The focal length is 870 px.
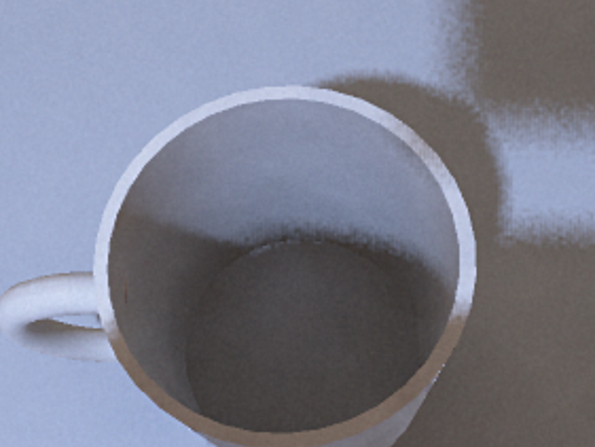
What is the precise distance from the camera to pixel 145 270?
212mm

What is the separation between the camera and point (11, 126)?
0.304 m

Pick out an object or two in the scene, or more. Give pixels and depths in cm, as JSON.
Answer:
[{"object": "mug", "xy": [272, 278], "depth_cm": 27.6}]

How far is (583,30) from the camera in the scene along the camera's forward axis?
30.3 centimetres

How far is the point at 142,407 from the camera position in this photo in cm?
26.8

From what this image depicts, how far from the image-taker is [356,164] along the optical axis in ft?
0.699

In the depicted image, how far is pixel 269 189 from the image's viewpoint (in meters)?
0.238

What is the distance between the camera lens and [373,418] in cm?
16.7

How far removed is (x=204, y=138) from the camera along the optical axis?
0.648 ft
